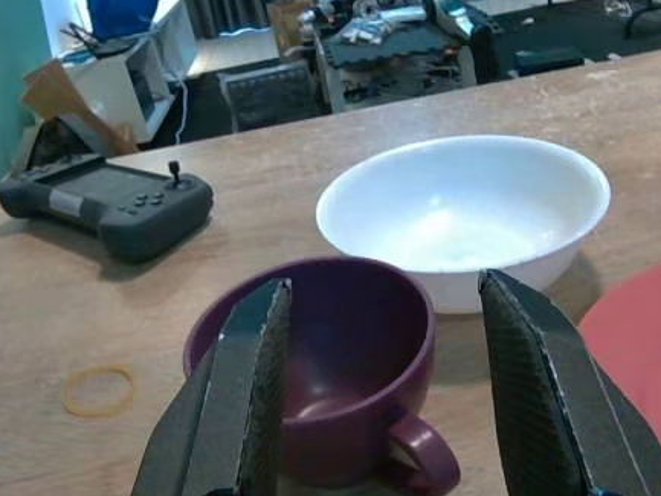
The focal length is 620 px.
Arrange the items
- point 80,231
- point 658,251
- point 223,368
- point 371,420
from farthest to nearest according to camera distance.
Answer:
point 80,231
point 658,251
point 371,420
point 223,368

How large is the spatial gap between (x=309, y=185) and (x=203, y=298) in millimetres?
159

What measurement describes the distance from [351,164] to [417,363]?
34.9cm

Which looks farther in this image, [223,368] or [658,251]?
[658,251]

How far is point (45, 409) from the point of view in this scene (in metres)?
0.33

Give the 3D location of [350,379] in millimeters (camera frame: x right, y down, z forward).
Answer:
(9, 57, 274)

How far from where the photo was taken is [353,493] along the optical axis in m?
0.25

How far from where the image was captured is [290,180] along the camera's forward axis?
53.2 centimetres

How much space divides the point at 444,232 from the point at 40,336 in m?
0.26

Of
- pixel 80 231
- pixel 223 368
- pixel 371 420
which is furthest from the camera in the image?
pixel 80 231

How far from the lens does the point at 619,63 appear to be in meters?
0.64

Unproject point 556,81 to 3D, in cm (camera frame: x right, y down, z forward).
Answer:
(23.3, -17.2, 62.5)

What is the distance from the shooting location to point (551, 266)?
0.970ft

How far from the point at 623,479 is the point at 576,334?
0.072 feet

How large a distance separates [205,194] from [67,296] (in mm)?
124

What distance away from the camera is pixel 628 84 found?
58.5cm

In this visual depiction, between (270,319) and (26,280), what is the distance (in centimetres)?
42.5

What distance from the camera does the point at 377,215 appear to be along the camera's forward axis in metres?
0.40

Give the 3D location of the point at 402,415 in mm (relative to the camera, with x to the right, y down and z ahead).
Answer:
(24, 57, 212)

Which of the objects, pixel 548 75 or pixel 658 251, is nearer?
pixel 658 251

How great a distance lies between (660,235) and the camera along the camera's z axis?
0.36 metres

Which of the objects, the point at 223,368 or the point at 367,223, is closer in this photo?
the point at 223,368

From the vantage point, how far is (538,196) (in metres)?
0.38
